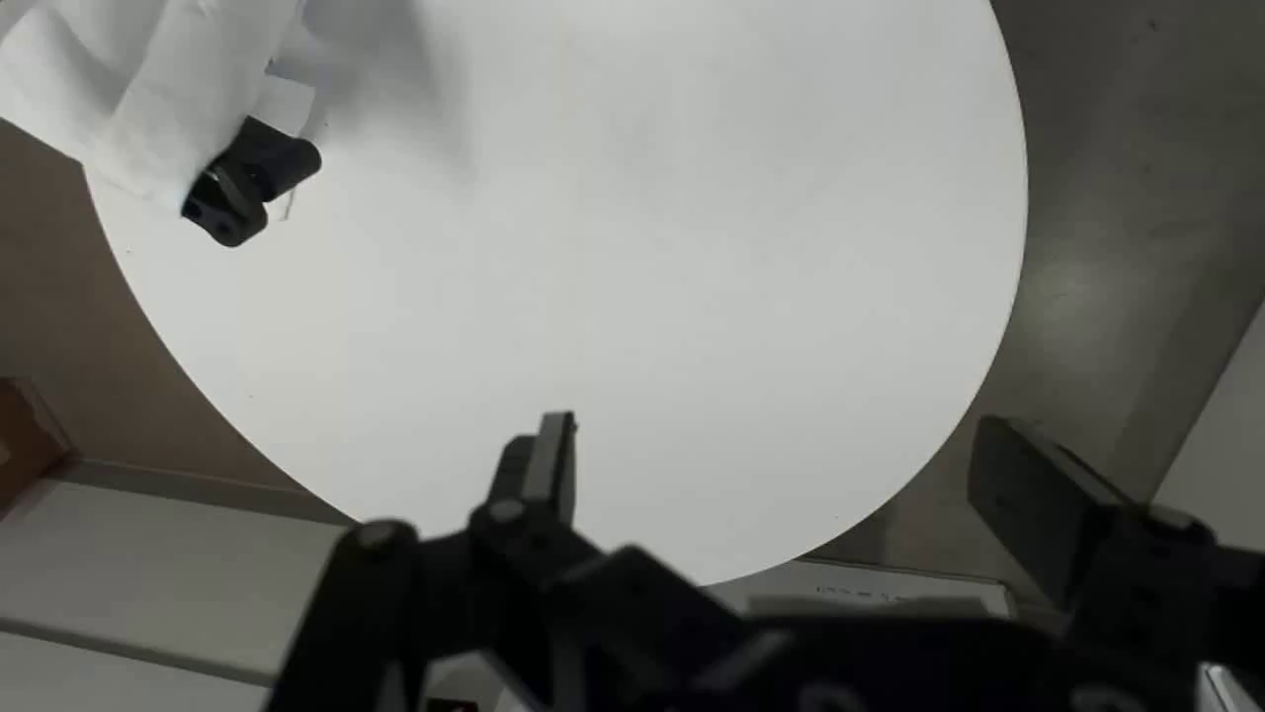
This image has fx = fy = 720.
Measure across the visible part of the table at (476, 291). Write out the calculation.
Actual size ≈ 90.6 cm
Edges: (132, 291), (1016, 291)
Apparent size = 1016 - 132 = 884 px
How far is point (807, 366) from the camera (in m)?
0.690
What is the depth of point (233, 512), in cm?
201.6
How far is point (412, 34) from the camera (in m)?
0.595
